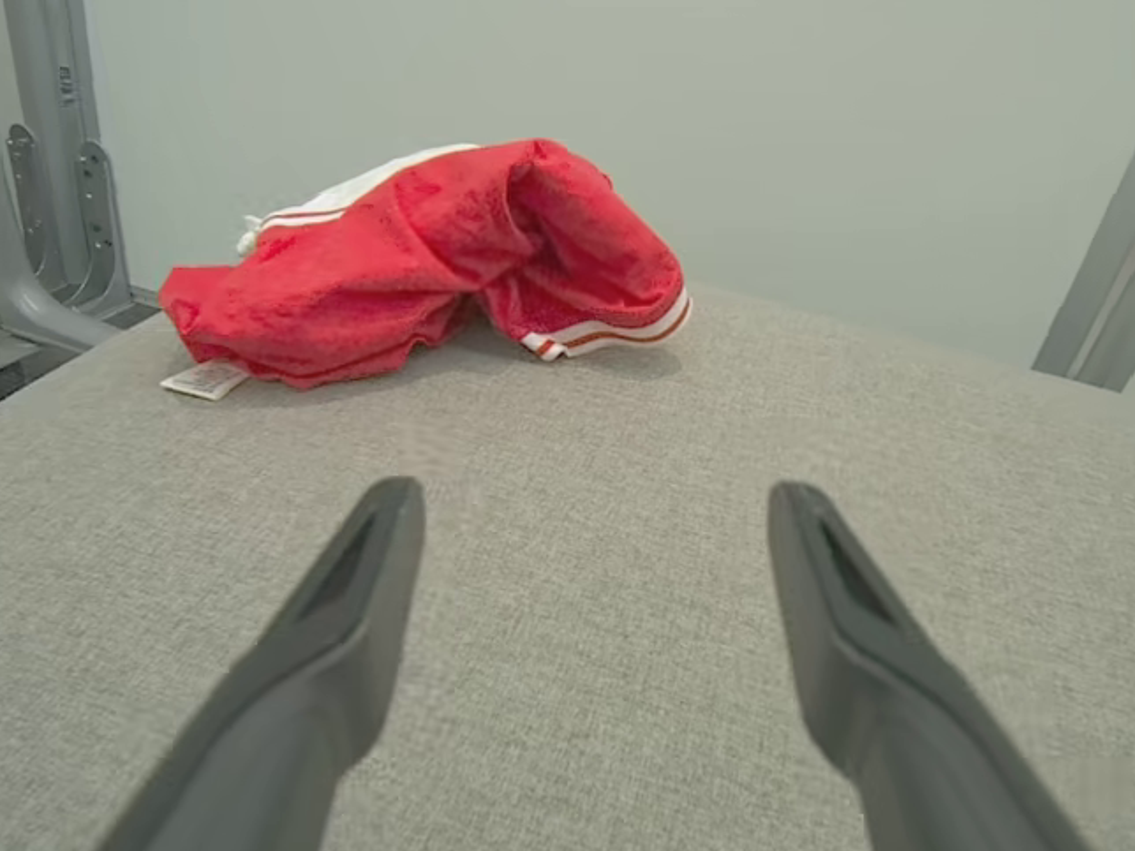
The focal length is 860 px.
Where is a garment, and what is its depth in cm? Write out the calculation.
Location: (476, 228)
Edges: (161, 290), (659, 236)
Apparent size = √((659 − 161)² + (290 − 236)²) = 501 px
True size ≈ 19.3 cm
Depth = focal length × true size ÷ apparent size = 860 × 19.3 ÷ 501 = 33.1 cm
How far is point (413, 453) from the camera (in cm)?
31.2
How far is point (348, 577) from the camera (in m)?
0.090
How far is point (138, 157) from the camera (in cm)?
90.6
